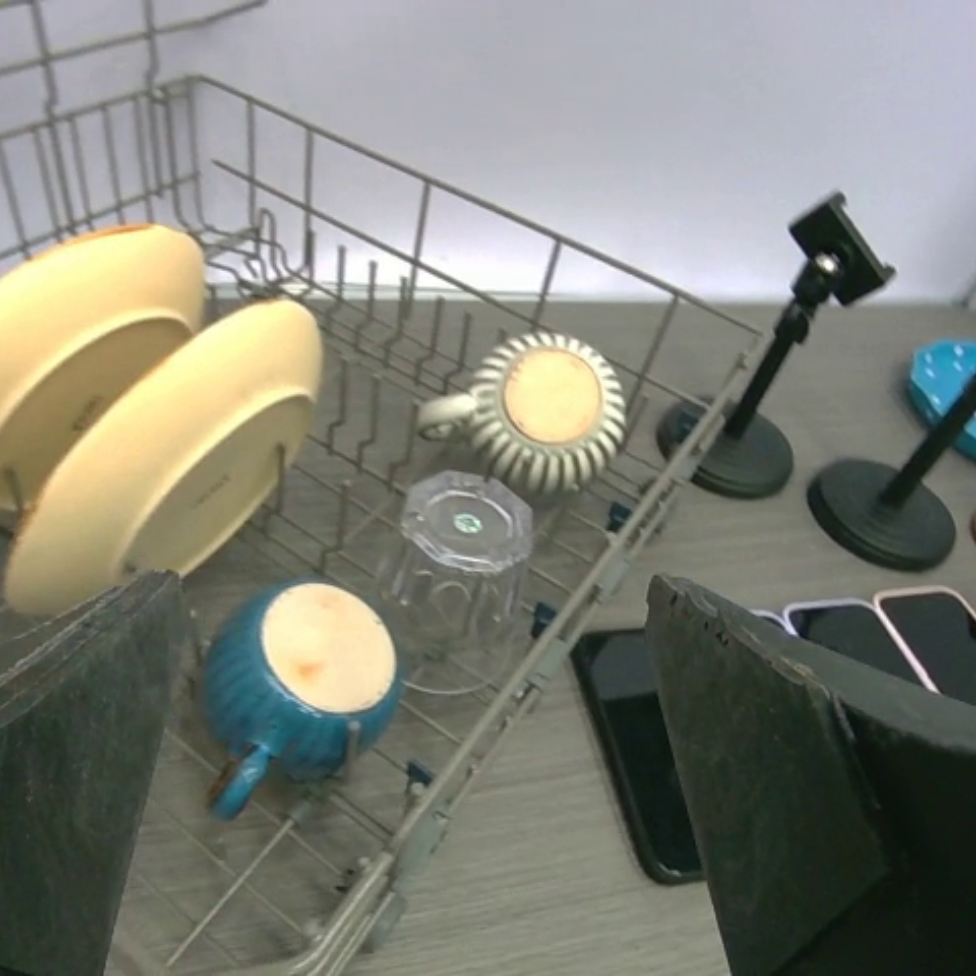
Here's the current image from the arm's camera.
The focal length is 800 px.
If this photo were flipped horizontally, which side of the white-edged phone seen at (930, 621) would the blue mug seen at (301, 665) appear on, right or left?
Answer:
Right.
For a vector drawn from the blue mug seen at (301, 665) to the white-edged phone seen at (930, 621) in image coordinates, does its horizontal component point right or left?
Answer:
Right.
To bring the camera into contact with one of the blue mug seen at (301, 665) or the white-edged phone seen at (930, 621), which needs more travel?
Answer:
The white-edged phone.
